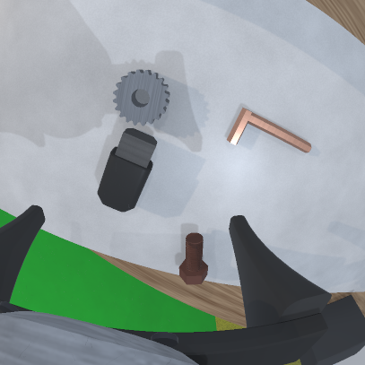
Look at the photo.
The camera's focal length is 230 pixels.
Q: What is the two-direction offset between the gripper axis and the plug in m?
A: Approximately 0.006m to the left and 0.010m up.
Q: In this picture, how far from the camera is the plug in m?
A: That's 0.121m.
